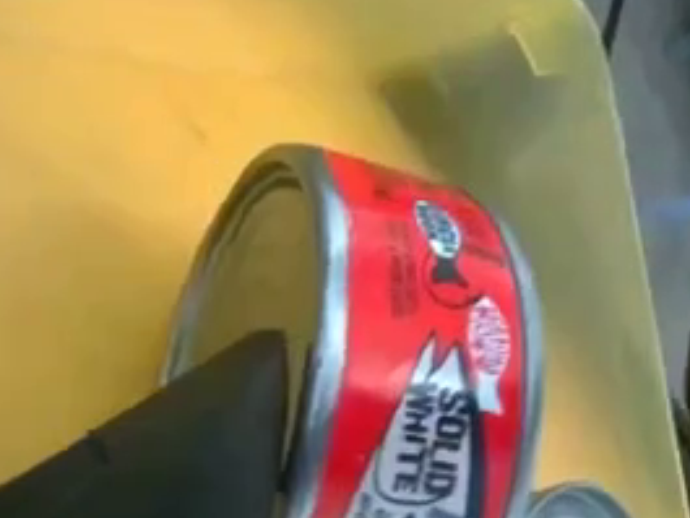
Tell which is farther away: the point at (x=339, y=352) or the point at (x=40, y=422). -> point at (x=40, y=422)
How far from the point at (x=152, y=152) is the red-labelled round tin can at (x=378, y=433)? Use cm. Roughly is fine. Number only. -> 10
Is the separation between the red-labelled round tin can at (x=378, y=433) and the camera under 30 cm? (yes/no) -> yes
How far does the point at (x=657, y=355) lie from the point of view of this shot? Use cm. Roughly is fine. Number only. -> 22
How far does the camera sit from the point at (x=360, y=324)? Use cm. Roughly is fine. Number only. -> 11
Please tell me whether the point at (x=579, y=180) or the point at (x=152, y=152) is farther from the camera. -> point at (x=579, y=180)
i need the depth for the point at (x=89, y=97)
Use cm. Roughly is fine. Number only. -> 18
